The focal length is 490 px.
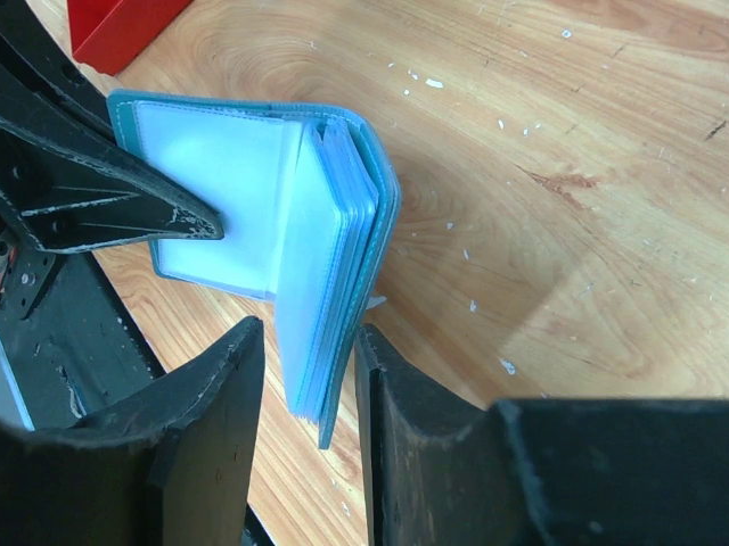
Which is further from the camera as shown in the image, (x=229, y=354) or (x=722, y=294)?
(x=722, y=294)

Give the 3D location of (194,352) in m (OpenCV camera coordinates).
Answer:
(-0.097, 0.045, 0.271)

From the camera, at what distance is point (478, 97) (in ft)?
0.680

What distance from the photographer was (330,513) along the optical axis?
0.705 ft

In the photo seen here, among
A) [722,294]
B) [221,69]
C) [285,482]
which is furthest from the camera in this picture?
[221,69]

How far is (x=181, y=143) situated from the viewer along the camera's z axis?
17.9 centimetres

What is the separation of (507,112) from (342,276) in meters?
0.112

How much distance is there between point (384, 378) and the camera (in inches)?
3.82

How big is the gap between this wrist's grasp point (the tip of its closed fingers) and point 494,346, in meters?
0.079

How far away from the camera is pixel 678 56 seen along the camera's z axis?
0.174 m

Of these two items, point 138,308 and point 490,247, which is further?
point 138,308

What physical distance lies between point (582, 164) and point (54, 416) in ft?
1.173

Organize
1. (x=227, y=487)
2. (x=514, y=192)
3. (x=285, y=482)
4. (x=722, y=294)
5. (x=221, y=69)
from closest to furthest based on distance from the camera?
1. (x=227, y=487)
2. (x=722, y=294)
3. (x=514, y=192)
4. (x=285, y=482)
5. (x=221, y=69)

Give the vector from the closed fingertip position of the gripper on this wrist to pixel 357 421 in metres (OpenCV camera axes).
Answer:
(0.014, 0.048, 0.066)

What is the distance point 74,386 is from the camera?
12.60 inches

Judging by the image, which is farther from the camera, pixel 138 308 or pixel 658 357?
pixel 138 308

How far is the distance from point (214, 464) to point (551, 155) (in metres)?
0.163

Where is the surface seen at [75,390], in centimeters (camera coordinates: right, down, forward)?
(-19.7, 8.1, 31.8)

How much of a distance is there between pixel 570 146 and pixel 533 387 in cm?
9.0

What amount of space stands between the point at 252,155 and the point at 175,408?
121mm

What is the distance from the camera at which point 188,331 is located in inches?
10.88

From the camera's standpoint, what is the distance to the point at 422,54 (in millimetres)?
224

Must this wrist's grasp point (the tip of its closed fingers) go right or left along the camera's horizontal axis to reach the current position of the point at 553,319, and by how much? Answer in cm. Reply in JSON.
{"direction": "right", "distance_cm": 8.5}

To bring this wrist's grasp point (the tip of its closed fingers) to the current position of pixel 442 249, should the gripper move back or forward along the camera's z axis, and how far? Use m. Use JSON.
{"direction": "forward", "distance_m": 0.057}

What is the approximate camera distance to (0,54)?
0.160 metres

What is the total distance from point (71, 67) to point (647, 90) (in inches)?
8.34

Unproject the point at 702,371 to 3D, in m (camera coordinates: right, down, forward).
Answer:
(0.104, 0.030, 0.158)
